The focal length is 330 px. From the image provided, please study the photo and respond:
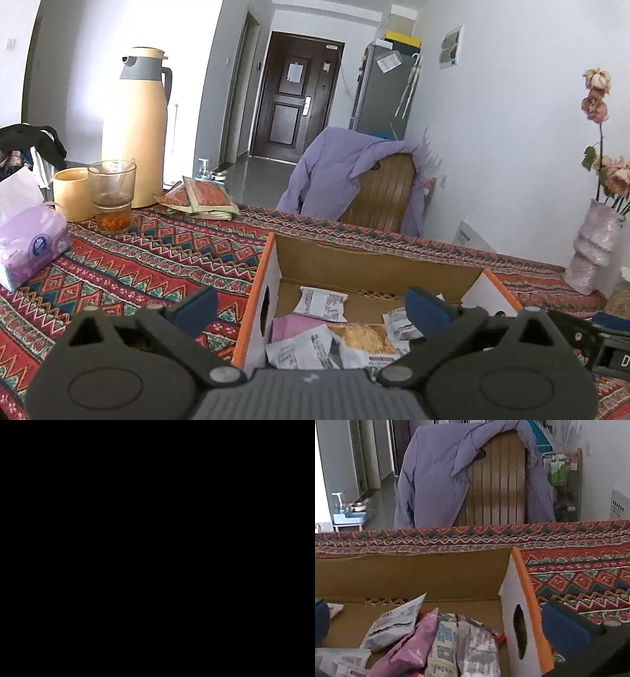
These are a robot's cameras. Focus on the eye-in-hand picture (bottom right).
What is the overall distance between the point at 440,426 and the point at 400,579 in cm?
89.1

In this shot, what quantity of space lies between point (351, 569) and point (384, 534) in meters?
0.245

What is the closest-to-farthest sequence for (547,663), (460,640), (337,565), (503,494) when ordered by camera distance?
(547,663) → (460,640) → (337,565) → (503,494)

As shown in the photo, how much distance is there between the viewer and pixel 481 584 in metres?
0.399

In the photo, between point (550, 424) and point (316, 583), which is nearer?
point (316, 583)

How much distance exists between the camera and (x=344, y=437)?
9.856ft

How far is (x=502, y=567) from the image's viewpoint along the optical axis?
39.0 centimetres

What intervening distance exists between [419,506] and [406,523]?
0.334ft

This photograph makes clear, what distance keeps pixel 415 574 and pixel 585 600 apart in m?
0.215

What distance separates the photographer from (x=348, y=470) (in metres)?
3.157

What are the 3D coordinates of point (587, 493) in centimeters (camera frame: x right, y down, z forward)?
(69.8, -32.0, 185.8)

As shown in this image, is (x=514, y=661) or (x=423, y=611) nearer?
(x=514, y=661)

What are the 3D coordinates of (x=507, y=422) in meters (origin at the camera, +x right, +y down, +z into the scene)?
(0.128, -0.434, 1.079)

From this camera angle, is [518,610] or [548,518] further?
[548,518]

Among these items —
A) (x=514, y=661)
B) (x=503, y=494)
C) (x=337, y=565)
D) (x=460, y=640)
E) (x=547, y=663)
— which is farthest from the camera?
(x=503, y=494)

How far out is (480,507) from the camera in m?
1.176

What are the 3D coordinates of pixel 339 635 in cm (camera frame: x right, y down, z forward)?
(-15.1, 10.2, 34.4)

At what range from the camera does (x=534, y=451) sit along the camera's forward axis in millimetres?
1077

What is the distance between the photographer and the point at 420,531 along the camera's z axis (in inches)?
25.04

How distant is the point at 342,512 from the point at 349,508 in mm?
82

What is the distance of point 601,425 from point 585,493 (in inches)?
18.76

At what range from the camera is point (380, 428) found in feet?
13.510

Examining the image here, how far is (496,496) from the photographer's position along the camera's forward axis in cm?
115.6
